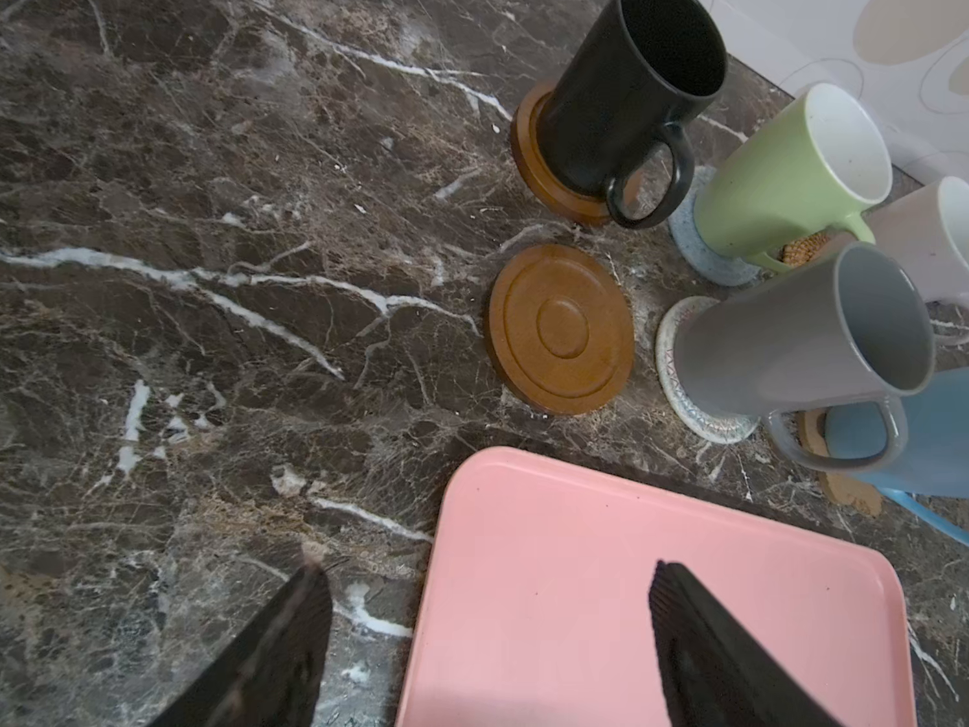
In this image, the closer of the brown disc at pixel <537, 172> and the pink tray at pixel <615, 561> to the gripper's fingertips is the pink tray.
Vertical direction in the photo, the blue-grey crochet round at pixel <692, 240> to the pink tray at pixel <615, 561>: down.
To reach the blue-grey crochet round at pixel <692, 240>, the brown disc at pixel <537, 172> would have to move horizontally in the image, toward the right.
